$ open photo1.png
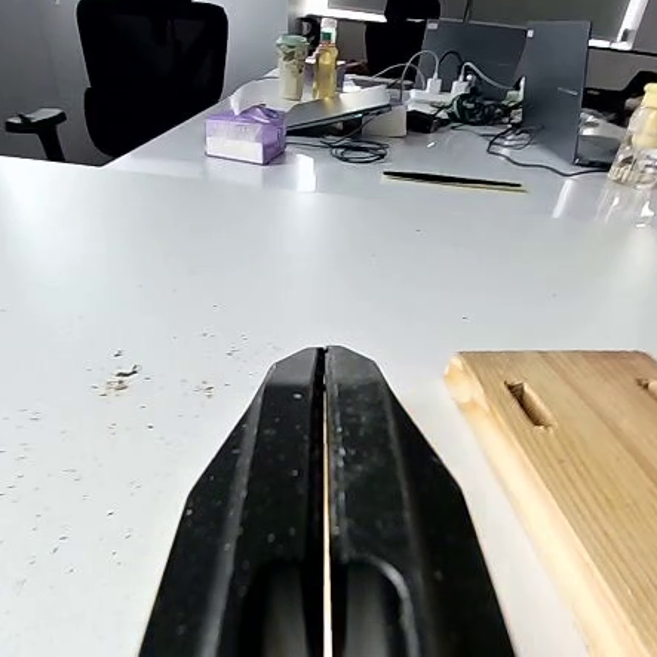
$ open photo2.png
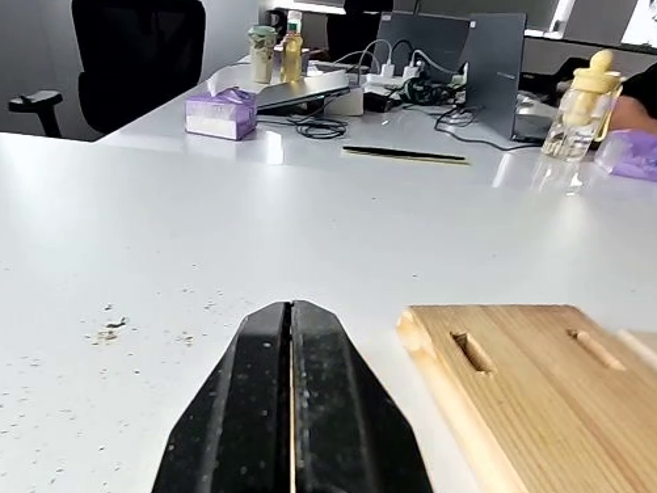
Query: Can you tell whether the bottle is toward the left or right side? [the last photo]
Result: right
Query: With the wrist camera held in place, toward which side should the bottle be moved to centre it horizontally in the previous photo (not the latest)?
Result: left
